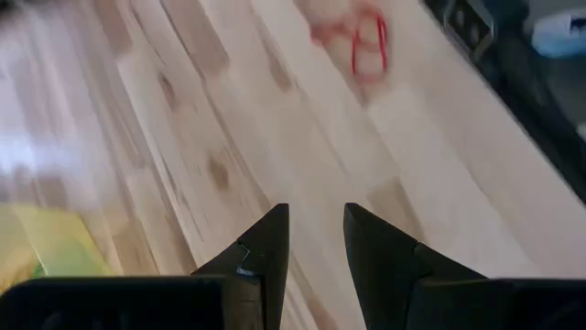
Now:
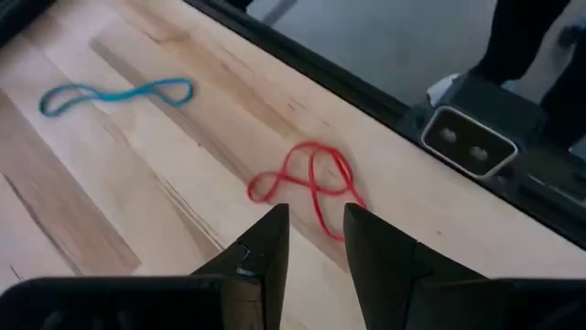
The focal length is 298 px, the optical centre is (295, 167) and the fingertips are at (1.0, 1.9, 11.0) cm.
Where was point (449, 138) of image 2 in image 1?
[460, 21]
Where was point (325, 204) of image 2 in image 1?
[361, 55]
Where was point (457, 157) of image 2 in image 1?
[462, 36]
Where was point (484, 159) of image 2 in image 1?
[476, 39]
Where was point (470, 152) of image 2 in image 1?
[470, 32]
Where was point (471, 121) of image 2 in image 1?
[470, 5]
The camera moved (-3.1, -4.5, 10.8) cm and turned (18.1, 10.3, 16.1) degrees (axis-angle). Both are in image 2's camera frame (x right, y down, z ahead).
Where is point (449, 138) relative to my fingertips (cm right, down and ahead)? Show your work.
In image 1: (460, 21)
Lens distortion: small
With the camera's turn undone = (460, 21) rotated by (-18.1, -10.3, -16.1) degrees = (357, 104)
Shift in x = 357 - 449 = -92 px
Pixels from centre = 357 - 295 = 62 px
Depth = (focal length * move right - pixels from centre * move ahead) / shift = (298 * (-3.1) - 62 * 10.8) / (-92) = (-923.8 - 669.6) / (-92) = -1593.4 / (-92) = 17.3 cm
Right of the camera = (x - centre x) * depth / focal length = (449 - 295) * 17.3 / 298 = 8.9 cm
Down from the camera = (y - centre y) * depth / focal length = (138 - 167) * 17.3 / 298 = -1.7 cm
Offset = (right, down, depth) - fingertips = (8.9, -1.7, 17.3) - (1.0, 1.9, 11.0) = (7.9, -3.6, 6.3) cm
Between the fingers? no
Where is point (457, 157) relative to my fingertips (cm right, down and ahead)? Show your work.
In image 1: (462, 36)
Lens distortion: small
With the camera's turn undone = (462, 36) rotated by (-18.1, -10.3, -16.1) degrees = (363, 115)
Shift in x = 363 - 457 = -94 px
Pixels from centre = 363 - 295 = 68 px
Depth = (focal length * move right - pixels from centre * move ahead) / shift = (298 * (-3.1) - 68 * 10.8) / (-94) = (-923.8 - 734.4) / (-94) = -1658.2 / (-94) = 17.6 cm
Right of the camera = (x - centre x) * depth / focal length = (457 - 295) * 17.6 / 298 = 9.6 cm
Down from the camera = (y - centre y) * depth / focal length = (157 - 167) * 17.6 / 298 = -0.6 cm
Offset = (right, down, depth) - fingertips = (9.6, -0.6, 17.6) - (1.0, 1.9, 11.0) = (8.6, -2.5, 6.6) cm
Between the fingers? no
